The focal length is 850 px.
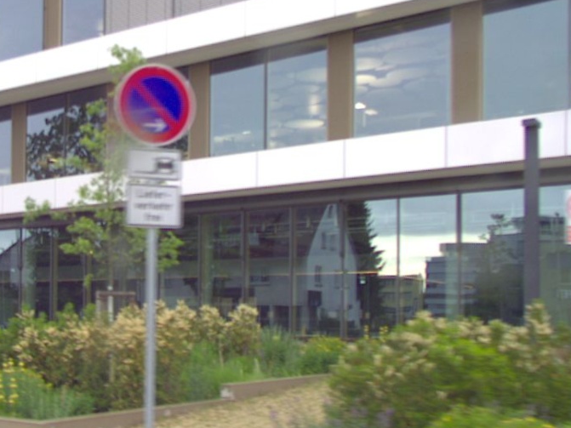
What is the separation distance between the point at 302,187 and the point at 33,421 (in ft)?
17.2

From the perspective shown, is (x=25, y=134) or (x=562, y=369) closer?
(x=562, y=369)

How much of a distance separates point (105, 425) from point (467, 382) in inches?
196

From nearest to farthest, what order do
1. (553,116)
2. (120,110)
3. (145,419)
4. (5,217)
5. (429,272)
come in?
(120,110), (429,272), (145,419), (553,116), (5,217)

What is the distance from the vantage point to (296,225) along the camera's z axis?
6223 millimetres

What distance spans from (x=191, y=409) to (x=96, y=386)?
1.31m

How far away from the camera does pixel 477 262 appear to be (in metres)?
37.5

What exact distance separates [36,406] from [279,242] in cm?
469

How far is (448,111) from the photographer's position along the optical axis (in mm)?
24216

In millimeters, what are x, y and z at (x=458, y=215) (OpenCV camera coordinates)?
(4424, 104, 24926)

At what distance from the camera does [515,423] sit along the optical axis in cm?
735

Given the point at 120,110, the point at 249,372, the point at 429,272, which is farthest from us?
the point at 249,372

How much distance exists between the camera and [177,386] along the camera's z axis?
1136cm

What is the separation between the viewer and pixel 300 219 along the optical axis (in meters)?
6.19

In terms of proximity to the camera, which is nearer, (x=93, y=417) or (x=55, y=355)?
(x=93, y=417)

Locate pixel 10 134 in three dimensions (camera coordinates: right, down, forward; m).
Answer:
(-10.43, -3.09, 31.73)

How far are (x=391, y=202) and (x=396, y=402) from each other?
17.6 m

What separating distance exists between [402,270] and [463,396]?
1264 millimetres

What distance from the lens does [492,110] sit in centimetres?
2346

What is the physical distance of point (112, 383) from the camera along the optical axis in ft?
32.3

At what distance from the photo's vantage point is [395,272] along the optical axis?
8.71m

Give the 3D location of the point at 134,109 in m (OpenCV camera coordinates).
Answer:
(-1.10, -0.76, 6.32)

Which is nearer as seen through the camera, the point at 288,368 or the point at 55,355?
the point at 55,355
